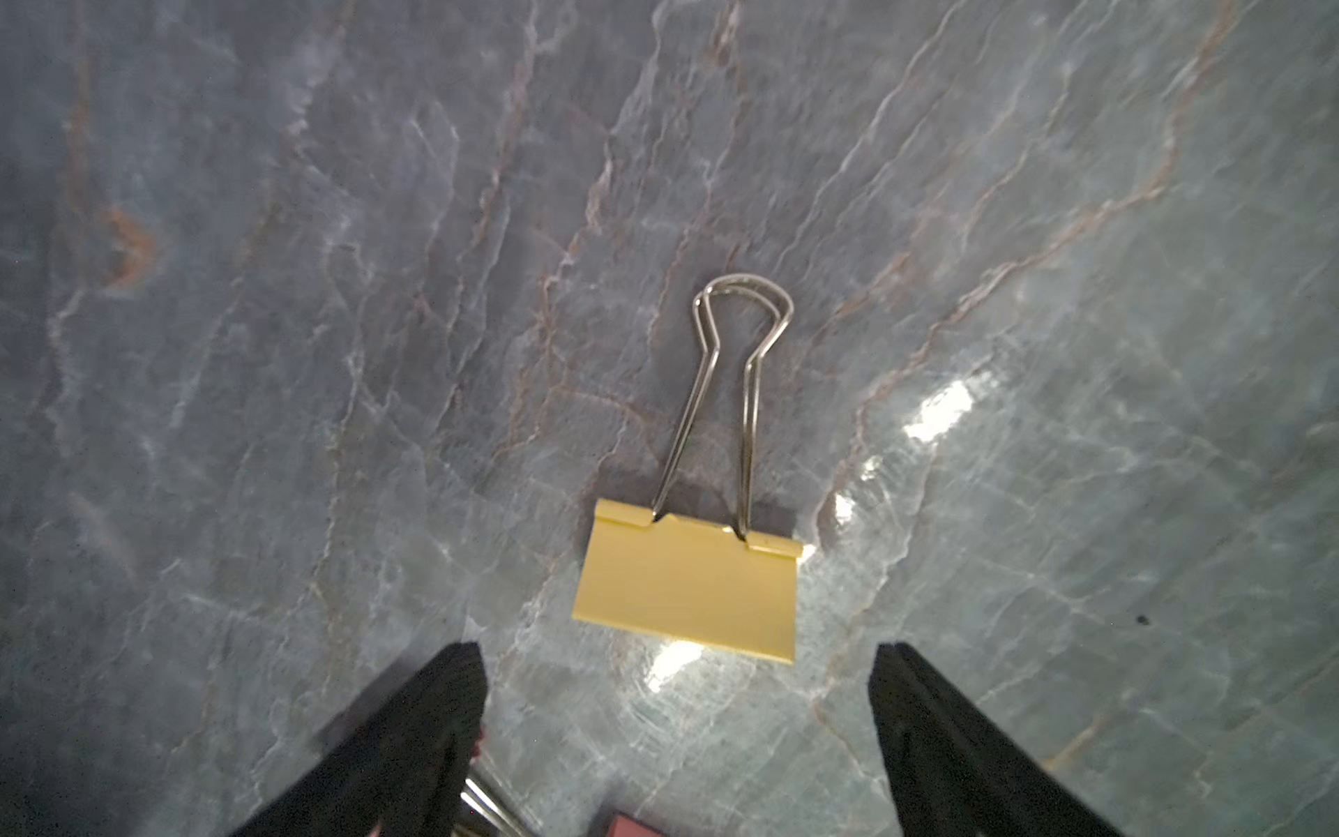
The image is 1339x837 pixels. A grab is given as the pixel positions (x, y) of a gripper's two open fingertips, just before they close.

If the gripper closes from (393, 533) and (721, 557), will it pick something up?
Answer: No

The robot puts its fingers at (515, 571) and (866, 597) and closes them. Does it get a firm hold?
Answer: Yes

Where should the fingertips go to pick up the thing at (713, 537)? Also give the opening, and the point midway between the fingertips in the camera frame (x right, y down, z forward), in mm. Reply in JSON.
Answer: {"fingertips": [[519, 523], [861, 597]], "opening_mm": 87, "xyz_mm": [4, 35, 116]}

